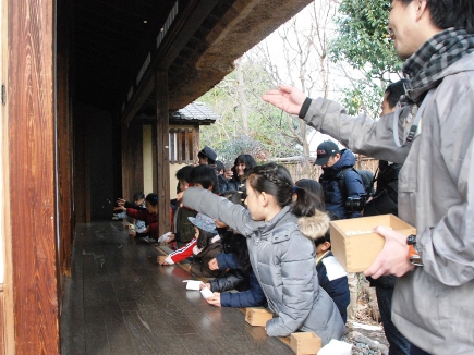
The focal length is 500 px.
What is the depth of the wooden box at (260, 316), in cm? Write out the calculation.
Edge pixels: (244, 316), (272, 316)
Actual size ≈ 15.3 cm
Apparent size = 272 - 244 = 28 px
Distance from the camera = focal length × actual size / apparent size = 500 × 15.3 / 28 = 273.2 cm
